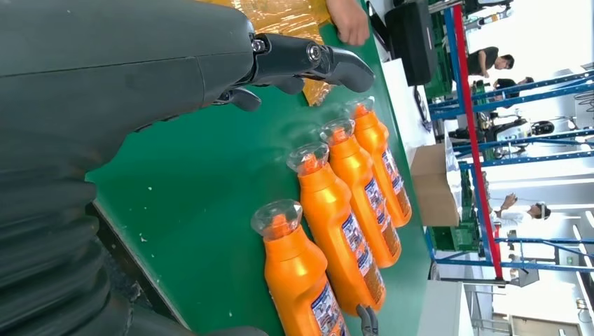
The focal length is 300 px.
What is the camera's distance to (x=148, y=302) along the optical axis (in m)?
0.259

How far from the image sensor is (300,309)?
33.4cm
